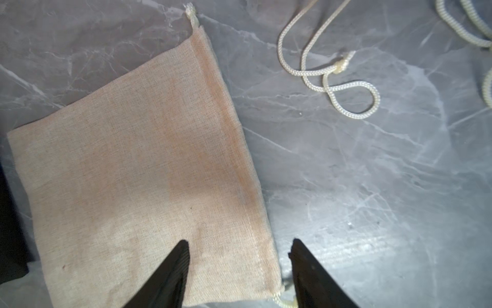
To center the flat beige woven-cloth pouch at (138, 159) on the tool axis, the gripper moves 100mm left and 5mm up.
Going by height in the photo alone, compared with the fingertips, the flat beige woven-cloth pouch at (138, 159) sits higher.
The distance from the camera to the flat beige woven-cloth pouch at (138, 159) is 168mm.
